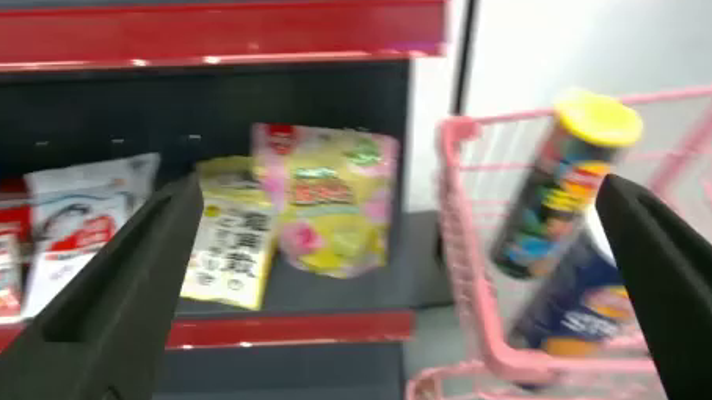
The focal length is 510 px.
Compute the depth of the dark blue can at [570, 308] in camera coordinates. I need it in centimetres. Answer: 38.9
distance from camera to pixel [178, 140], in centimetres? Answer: 83.0
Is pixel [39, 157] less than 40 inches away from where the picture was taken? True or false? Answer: true
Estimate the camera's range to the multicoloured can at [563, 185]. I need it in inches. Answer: 19.2
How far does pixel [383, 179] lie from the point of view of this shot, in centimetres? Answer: 60.7
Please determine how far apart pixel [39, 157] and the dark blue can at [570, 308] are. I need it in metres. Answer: 0.834
